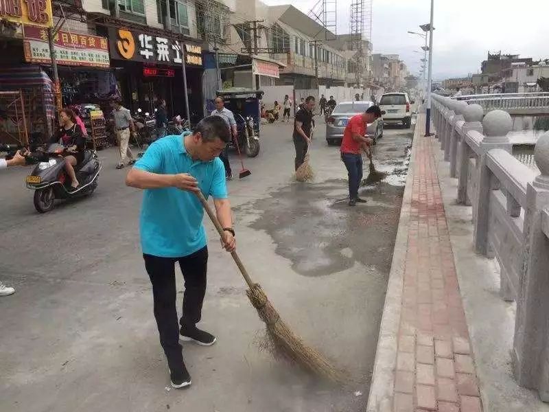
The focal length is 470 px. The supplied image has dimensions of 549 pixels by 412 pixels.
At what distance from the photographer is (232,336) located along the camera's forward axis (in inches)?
138

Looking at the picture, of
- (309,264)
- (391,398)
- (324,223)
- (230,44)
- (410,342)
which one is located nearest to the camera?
(391,398)

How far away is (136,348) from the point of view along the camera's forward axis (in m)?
3.35

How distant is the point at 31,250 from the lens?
5.55 meters

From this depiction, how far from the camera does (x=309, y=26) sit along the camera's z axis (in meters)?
44.9

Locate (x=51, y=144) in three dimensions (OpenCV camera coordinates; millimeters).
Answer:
(-3610, -993, 7566)

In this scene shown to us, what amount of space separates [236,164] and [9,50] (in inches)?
289

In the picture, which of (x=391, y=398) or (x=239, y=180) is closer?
(x=391, y=398)

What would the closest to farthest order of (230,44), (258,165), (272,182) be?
(272,182) < (258,165) < (230,44)

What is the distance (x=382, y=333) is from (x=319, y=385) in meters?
0.59

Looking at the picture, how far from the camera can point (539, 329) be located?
241 centimetres

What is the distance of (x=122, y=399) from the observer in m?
2.80

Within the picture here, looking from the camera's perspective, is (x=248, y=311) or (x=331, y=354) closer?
(x=331, y=354)

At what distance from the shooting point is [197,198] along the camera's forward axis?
274 centimetres

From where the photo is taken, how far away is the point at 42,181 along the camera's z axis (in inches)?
281

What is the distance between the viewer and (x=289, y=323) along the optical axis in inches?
145

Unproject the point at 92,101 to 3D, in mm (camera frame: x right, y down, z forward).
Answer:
(-6123, -3494, 15734)

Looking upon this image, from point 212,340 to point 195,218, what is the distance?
1.02m

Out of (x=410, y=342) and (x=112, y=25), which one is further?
(x=112, y=25)

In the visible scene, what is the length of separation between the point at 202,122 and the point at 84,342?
195 cm

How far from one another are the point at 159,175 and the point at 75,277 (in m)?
2.72

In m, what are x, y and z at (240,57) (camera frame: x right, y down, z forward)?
(-1.83, -8.01, 25.23)

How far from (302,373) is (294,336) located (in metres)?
0.26
